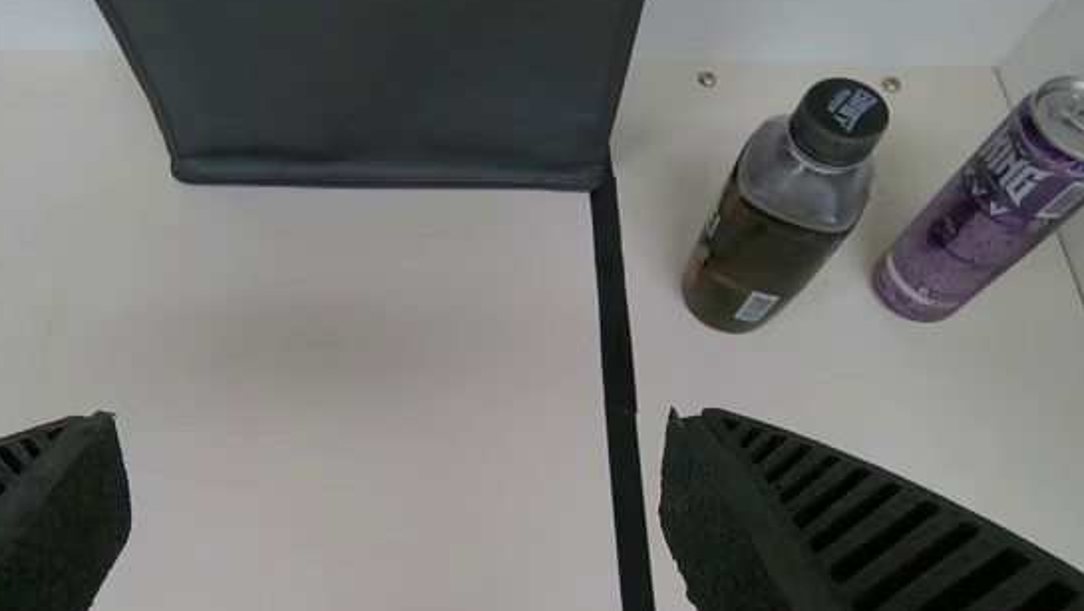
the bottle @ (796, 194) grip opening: 6 cm
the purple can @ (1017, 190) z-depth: 39 cm
